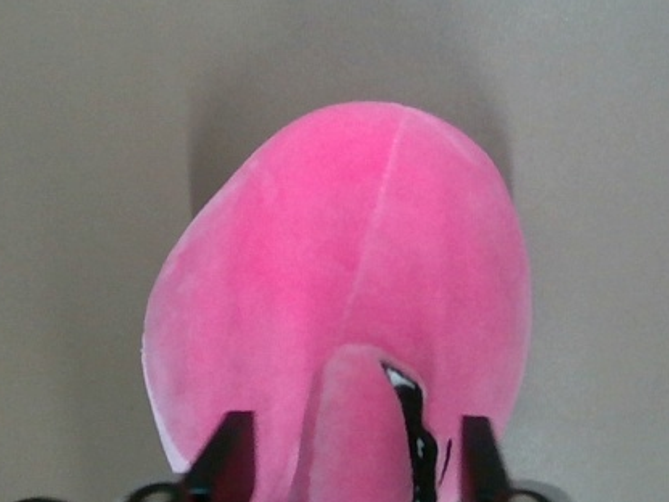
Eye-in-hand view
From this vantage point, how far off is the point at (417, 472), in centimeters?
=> 14.4 cm.
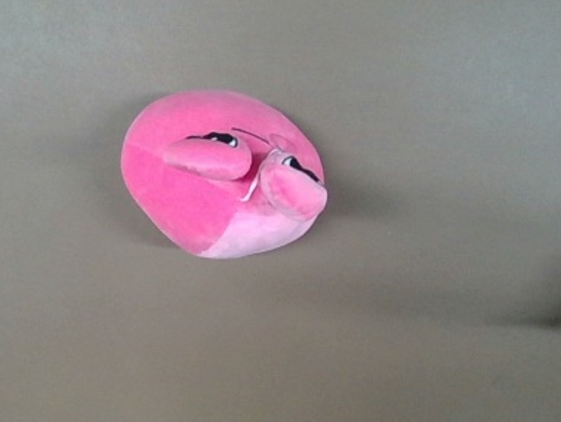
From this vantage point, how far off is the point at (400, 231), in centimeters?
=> 60.9 cm.
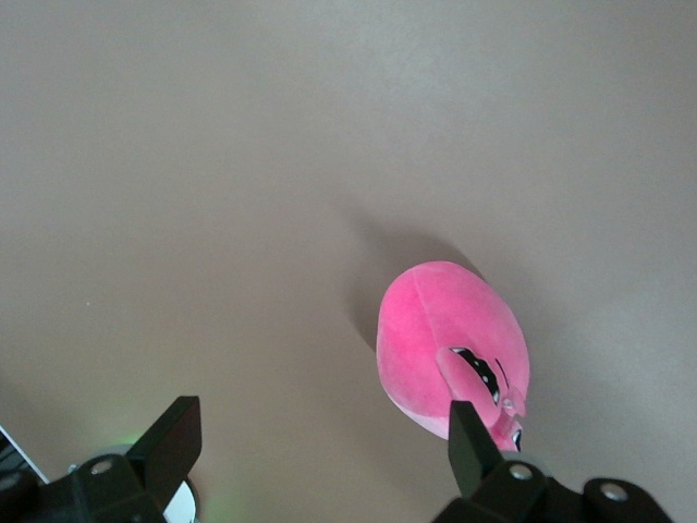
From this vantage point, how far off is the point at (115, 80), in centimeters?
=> 49.4 cm.
